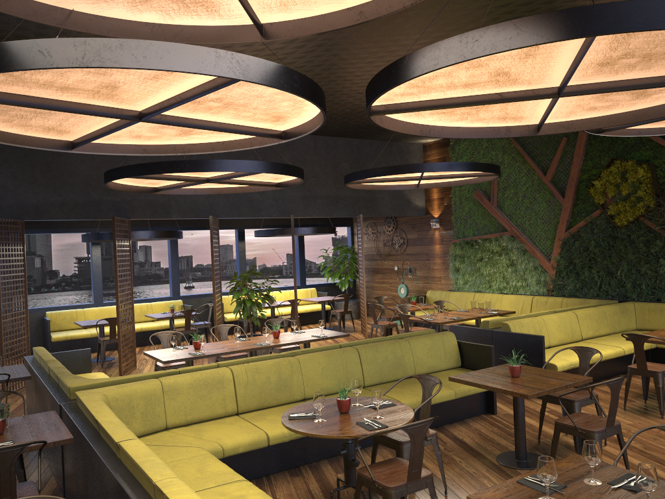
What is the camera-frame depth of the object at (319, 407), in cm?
423.6
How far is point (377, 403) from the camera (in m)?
4.200
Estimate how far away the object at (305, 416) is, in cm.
436.6
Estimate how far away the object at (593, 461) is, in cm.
297.4
